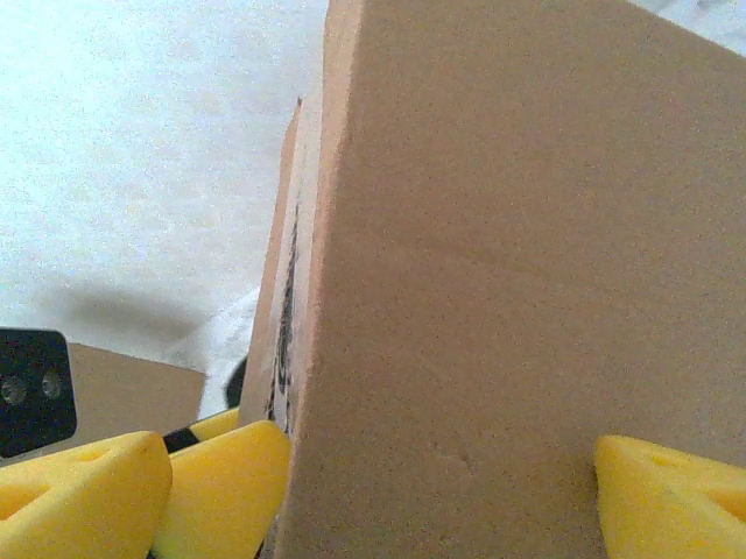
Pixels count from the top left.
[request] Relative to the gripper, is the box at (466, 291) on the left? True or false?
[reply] false
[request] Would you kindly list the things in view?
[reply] In view are a large brown cardboard box, another piece of brown cardboard, yellow gripper fingers, some black parts and a white background.
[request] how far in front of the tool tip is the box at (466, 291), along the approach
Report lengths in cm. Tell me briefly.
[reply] Looks like 1.4 centimeters.
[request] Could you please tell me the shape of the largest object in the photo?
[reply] It is boxy, with flat sides and straight edges.
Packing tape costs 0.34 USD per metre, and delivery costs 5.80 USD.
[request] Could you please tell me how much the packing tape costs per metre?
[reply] The packing tape costs 0.34 USD per metre.
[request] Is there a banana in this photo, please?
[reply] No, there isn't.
